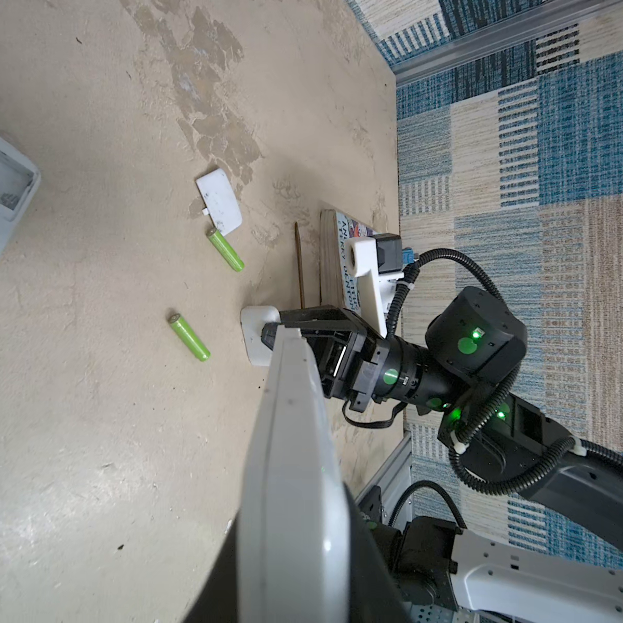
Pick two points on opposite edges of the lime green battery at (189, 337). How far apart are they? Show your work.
Physical size: about 4.3 cm
Edges: (171, 315), (206, 358)
Size in pixels = sqrt((206 - 171)^2 + (358 - 315)^2) = 55 px
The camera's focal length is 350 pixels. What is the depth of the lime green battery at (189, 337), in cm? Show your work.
Distance = focal length * physical size / size in pixels = 350 * 4.3 / 55 = 27.4 cm
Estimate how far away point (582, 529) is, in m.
0.618
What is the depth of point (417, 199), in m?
0.755
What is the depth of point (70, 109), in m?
0.209
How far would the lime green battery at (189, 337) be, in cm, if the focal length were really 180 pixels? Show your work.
Distance = focal length * physical size / size in pixels = 180 * 4.3 / 55 = 14.1 cm
